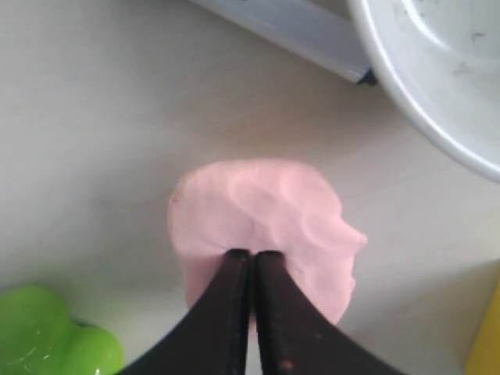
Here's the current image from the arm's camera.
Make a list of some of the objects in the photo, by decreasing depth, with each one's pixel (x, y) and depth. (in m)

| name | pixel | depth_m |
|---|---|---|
| green plastic toy | [38, 335] | 0.142 |
| white bowl | [439, 60] | 0.121 |
| gray plastic object | [321, 37] | 0.116 |

